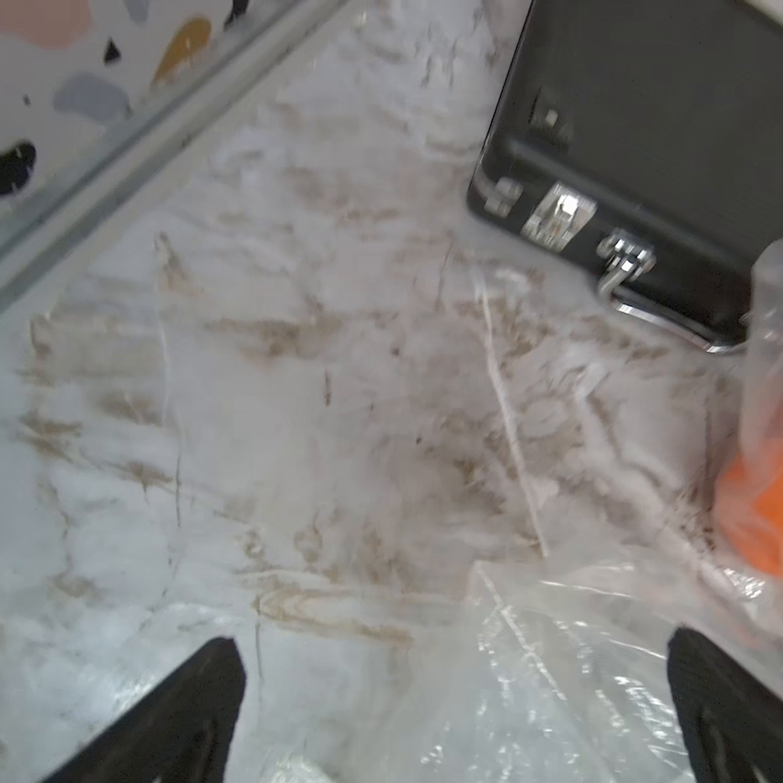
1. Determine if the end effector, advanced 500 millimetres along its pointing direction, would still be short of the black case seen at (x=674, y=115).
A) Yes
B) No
B
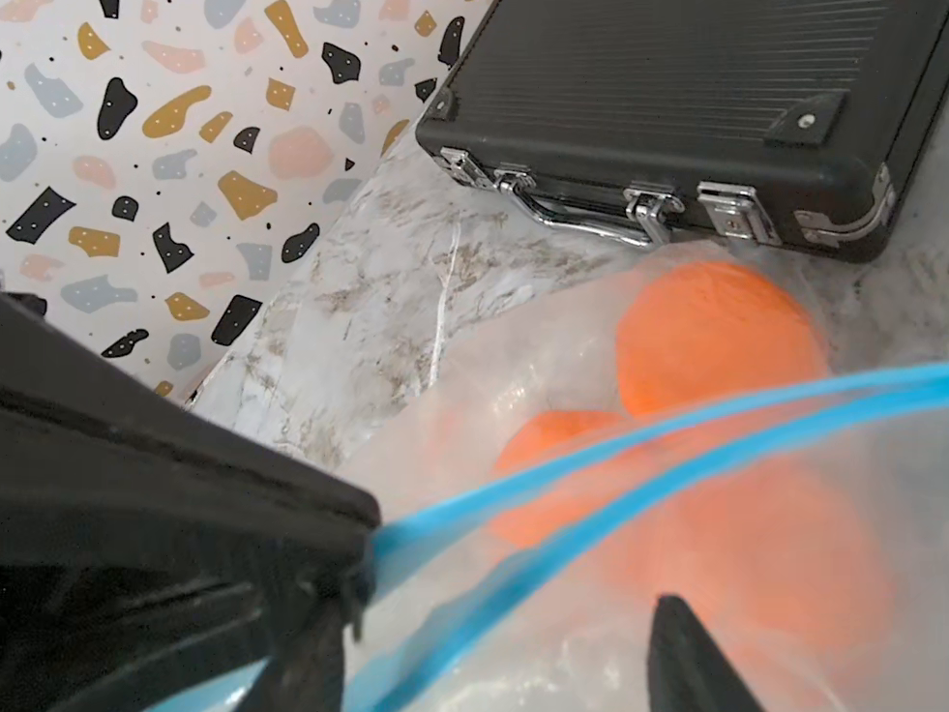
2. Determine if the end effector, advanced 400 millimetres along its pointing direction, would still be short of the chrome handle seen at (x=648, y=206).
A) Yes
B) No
B
